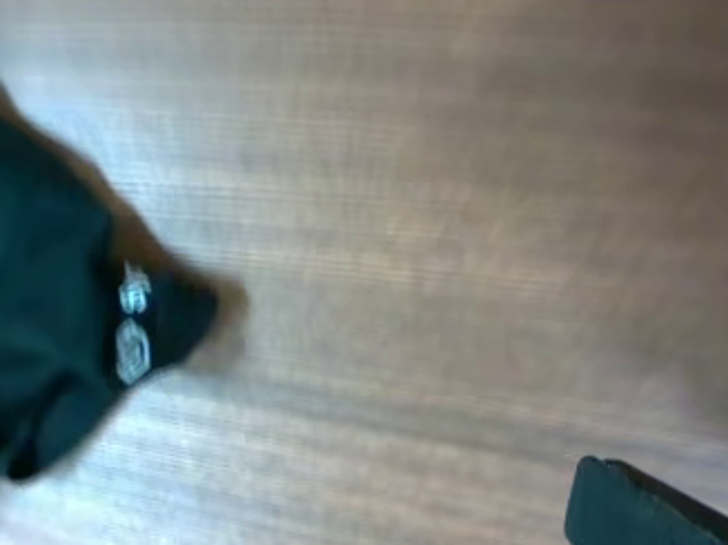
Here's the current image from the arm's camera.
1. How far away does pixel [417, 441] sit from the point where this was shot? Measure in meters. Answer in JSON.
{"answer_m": 0.276}
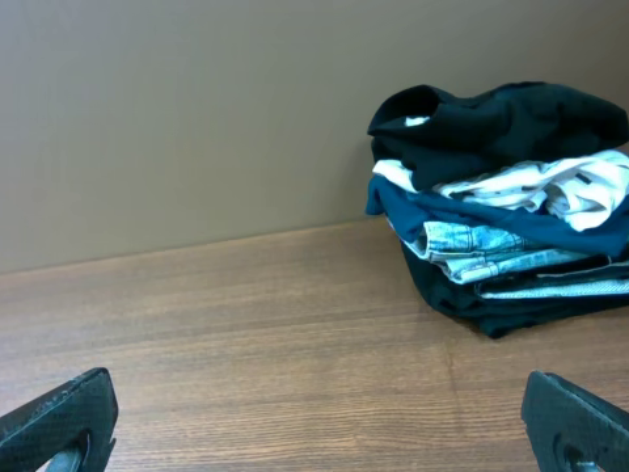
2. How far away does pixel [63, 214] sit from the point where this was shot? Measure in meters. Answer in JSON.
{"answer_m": 0.651}
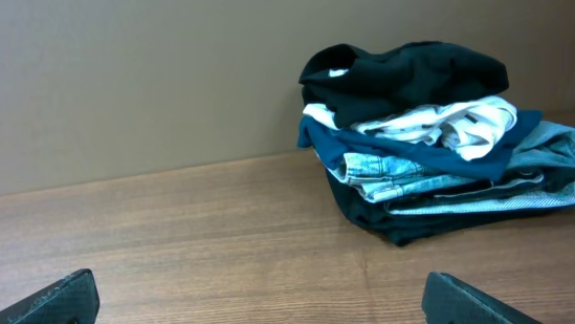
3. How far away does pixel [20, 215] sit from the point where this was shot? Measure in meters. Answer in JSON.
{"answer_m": 0.573}
